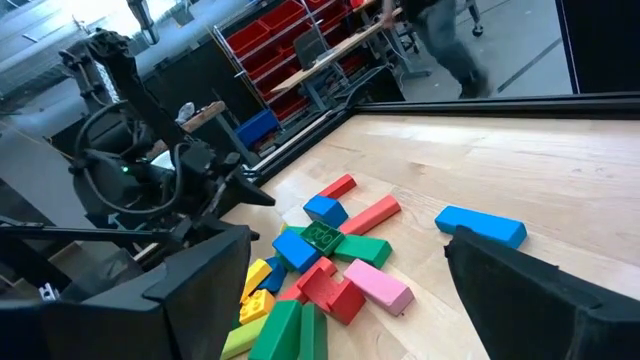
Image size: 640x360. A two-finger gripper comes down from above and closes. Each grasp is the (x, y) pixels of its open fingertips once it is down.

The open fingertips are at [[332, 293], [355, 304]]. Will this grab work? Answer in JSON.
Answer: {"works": true}

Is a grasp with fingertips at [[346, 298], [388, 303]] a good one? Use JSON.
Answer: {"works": false, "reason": "finger_hits_object"}

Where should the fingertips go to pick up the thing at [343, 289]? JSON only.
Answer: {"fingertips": [[328, 324], [358, 275]]}

